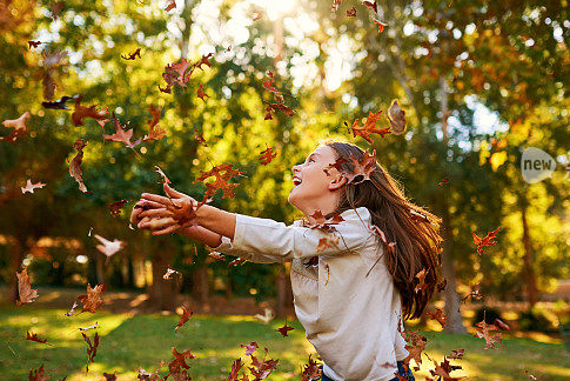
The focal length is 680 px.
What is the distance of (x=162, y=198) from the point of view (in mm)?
2481

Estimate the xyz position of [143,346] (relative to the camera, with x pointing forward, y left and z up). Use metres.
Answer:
(14.73, 2.99, -3.30)

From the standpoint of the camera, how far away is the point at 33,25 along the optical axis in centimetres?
2256

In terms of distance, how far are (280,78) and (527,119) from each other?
39.1 ft

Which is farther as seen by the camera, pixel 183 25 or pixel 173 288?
pixel 173 288

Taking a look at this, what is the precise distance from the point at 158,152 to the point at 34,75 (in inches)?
210

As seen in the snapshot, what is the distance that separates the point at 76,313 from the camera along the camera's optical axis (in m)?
3.36

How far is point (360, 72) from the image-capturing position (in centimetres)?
2346

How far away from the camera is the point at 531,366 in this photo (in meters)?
14.4

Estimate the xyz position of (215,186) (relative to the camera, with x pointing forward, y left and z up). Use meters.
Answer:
(3.26, 0.33, 0.02)

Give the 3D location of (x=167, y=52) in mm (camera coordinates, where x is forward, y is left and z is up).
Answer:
(23230, 4008, 4724)

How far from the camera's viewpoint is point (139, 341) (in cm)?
1542

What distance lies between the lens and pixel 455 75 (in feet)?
31.1

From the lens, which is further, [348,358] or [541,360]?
[541,360]

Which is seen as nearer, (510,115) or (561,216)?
(510,115)

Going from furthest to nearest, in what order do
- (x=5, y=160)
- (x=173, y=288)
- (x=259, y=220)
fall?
(x=173, y=288), (x=5, y=160), (x=259, y=220)

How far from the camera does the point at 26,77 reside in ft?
75.6

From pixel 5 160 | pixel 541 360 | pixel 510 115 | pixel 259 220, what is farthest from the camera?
pixel 5 160

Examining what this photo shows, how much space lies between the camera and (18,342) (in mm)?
14404

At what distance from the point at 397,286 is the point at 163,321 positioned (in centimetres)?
1779

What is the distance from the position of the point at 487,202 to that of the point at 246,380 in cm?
2082

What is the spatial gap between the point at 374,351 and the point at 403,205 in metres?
0.74

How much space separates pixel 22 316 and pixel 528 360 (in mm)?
12909
